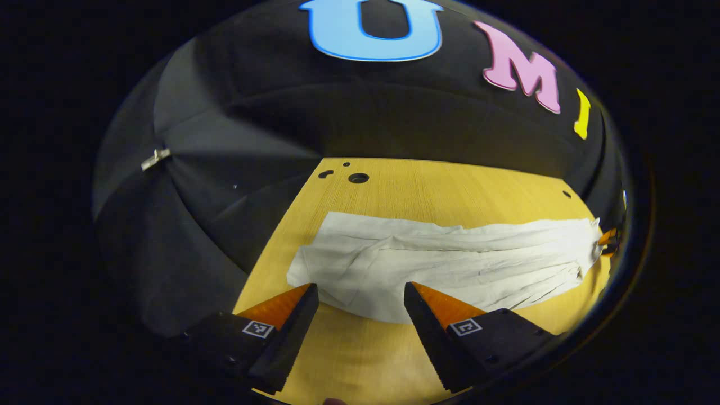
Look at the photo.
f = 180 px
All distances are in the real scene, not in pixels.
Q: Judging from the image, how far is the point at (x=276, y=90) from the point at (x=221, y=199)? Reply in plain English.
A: My estimate is 15.9 inches.
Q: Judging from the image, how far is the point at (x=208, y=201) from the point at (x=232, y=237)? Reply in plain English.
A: My estimate is 6.2 inches.
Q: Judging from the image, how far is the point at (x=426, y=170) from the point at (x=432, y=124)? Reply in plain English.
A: My estimate is 6.4 inches.
